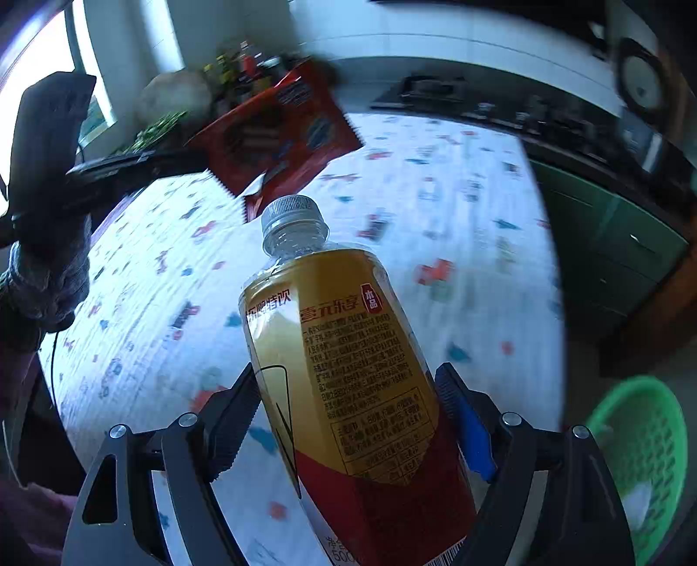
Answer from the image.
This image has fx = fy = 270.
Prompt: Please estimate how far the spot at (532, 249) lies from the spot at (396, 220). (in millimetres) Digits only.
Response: 149

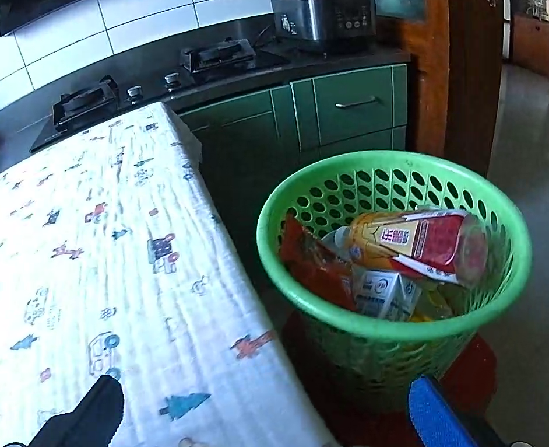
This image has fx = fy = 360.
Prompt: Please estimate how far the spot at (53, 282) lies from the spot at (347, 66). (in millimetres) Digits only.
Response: 896

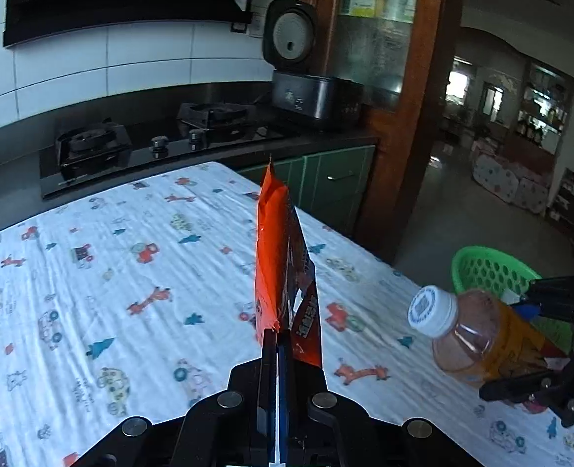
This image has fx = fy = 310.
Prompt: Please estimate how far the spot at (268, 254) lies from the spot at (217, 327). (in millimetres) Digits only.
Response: 167

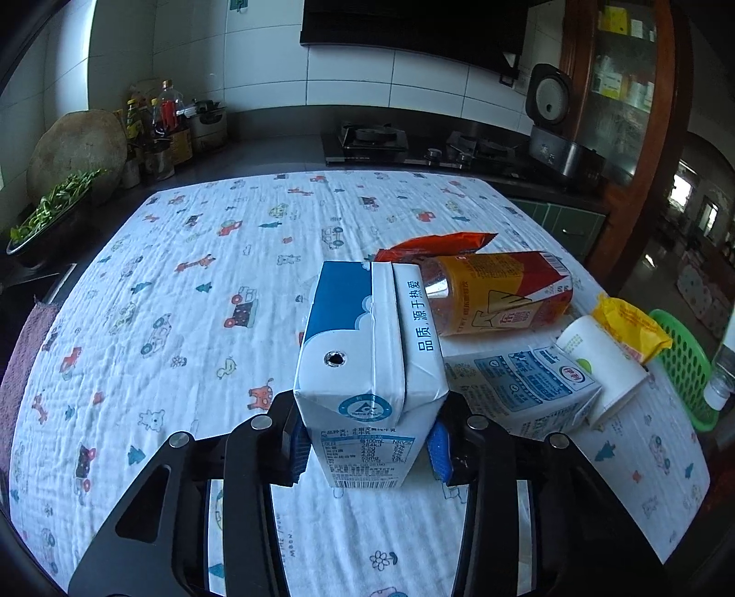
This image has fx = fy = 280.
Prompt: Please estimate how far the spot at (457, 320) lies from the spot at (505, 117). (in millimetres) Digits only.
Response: 1296

